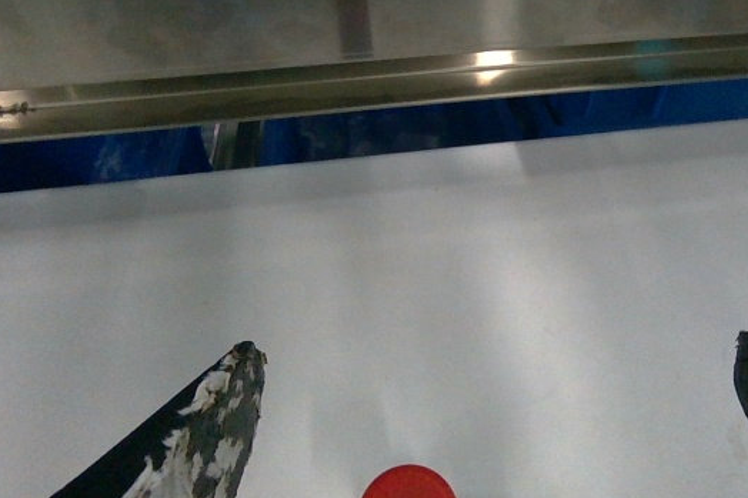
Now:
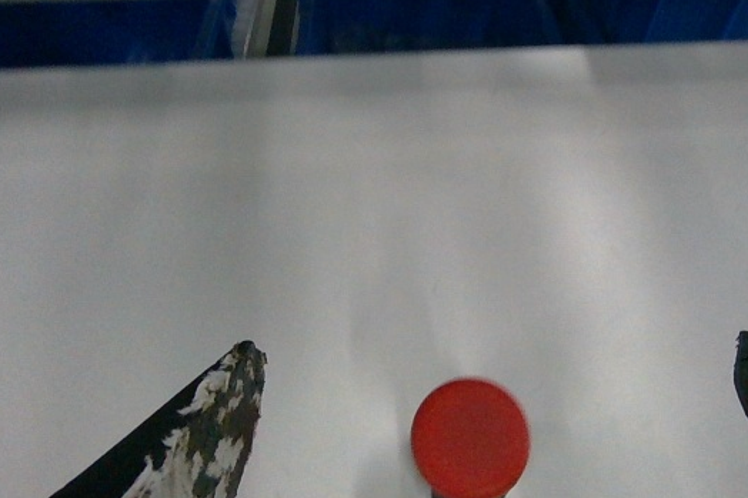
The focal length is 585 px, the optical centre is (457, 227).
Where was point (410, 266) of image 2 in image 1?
[364, 355]
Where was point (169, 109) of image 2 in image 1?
[140, 220]
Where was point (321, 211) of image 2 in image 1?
[282, 309]
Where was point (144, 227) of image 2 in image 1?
[118, 333]
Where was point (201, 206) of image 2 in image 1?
[171, 310]
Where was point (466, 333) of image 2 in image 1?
[415, 415]
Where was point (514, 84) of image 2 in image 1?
[455, 180]
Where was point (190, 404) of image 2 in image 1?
on the gripper
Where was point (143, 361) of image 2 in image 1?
hidden
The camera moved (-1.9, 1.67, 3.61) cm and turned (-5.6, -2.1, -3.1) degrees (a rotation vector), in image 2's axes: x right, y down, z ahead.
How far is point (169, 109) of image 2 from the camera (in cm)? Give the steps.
Match in image 1: (140, 220)
Lens distortion: small
With the camera's turn undone = (140, 220) rotated by (5.6, 2.1, 3.1) degrees = (167, 147)
Disparity in y = 147 − 109 = 38 px
Pixels from centre = 147 − 227 = -80 px
Depth = (focal length × move down − pixels from centre × move ahead) ÷ disparity = (585 × 1.67 − (-80) × 3.61) ÷ 38 = (976.95 − (-288.8)) ÷ 38 = 1265.75 ÷ 38 = 33.3 cm
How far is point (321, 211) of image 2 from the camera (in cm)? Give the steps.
Match in image 1: (282, 309)
Lens distortion: small
With the camera's turn undone = (282, 309) rotated by (5.6, 2.1, 3.1) degrees = (304, 242)
Disparity in y = 242 − 211 = 31 px
Pixels from centre = 242 − 227 = 15 px
Depth = (focal length × move down − pixels from centre × move ahead) ÷ disparity = (585 × 1.67 − 15 × 3.61) ÷ 31 = (976.95 − 54.15) ÷ 31 = 922.8 ÷ 31 = 29.8 cm
